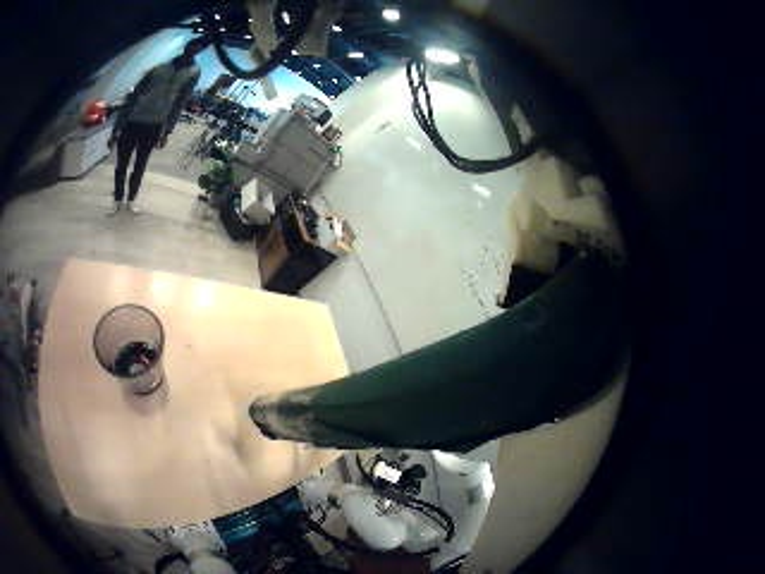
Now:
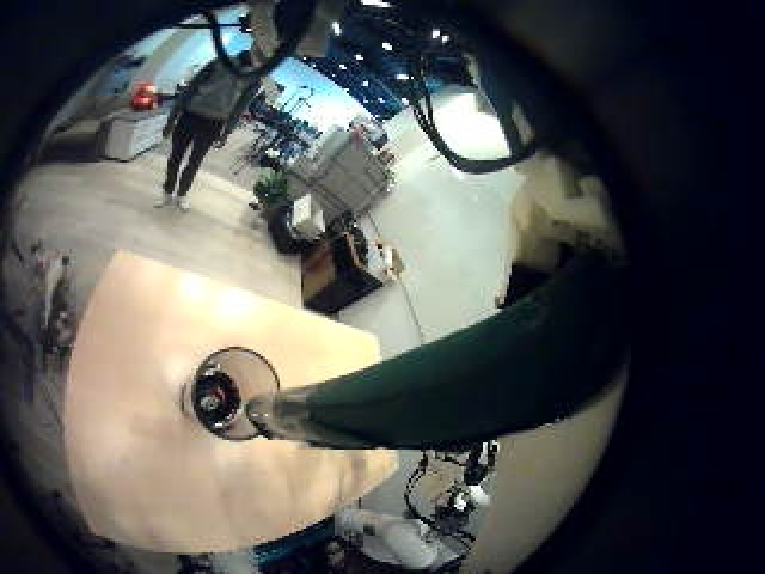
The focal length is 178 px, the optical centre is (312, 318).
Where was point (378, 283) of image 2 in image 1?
[332, 256]
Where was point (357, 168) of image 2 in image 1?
[302, 147]
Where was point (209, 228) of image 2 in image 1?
[160, 227]
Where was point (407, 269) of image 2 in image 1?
[361, 239]
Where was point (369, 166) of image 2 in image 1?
[314, 143]
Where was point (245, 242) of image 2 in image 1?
[197, 235]
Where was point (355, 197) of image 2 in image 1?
[303, 175]
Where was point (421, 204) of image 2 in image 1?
[370, 174]
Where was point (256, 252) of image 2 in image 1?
[210, 243]
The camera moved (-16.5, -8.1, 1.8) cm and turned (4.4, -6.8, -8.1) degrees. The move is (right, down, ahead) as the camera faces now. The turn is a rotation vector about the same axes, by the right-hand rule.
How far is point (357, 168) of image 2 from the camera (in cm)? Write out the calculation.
Same point in image 1: (302, 147)
Lens distortion: too large to triangulate
Depth by eye ~ 153.1 cm
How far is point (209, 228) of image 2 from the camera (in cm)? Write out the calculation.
Same point in image 1: (160, 227)
Lens distortion: too large to triangulate
Depth by eye ~ 141.3 cm
